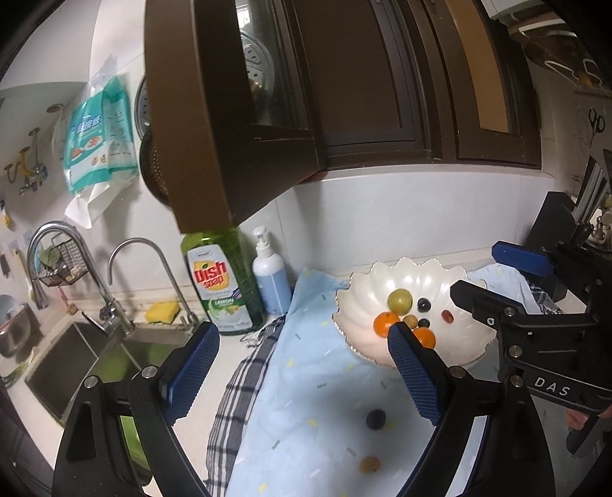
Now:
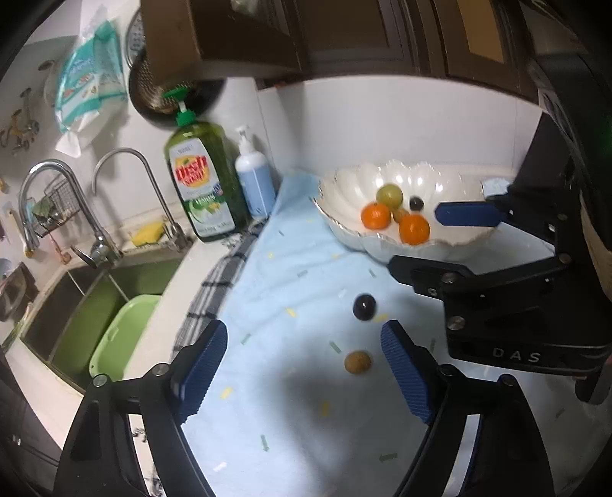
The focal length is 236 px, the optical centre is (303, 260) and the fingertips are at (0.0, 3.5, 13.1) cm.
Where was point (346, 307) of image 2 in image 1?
[361, 418]
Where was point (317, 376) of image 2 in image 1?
[337, 475]
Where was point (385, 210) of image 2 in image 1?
[396, 318]
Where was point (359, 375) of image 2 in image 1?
[370, 473]
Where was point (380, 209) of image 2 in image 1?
[391, 320]
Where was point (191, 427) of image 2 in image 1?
out of view
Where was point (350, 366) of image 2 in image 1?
[364, 468]
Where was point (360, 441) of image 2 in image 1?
out of view
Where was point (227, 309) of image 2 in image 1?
[254, 414]
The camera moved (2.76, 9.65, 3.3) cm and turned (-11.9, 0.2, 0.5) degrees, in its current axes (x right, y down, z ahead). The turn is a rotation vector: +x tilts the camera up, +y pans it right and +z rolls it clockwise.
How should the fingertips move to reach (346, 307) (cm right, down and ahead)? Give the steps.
Same point in image 1: (361, 418)
Lens distortion: too large to triangulate
Estimated depth ≈ 25.1 cm
Right of the camera ≈ 4.8 cm
Down from the camera ≈ 5.2 cm
From the fingertips = (right, down, depth) − fingertips = (4.8, 5.2, 25.1) − (0.0, 3.5, 13.1) = (4.8, 1.7, 12.0) cm
Between the fingers? no
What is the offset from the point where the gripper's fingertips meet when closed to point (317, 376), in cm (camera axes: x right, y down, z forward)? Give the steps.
Same point in image 1: (337, 475)
Lens distortion: too large to triangulate
Estimated depth ≈ 19.5 cm
Right of the camera ≈ 1.3 cm
Down from the camera ≈ 10.6 cm
From the fingertips = (right, down, depth) − fingertips = (1.3, 10.6, 19.5) − (0.0, 3.5, 13.1) = (1.3, 7.1, 6.4) cm
Between the fingers? no
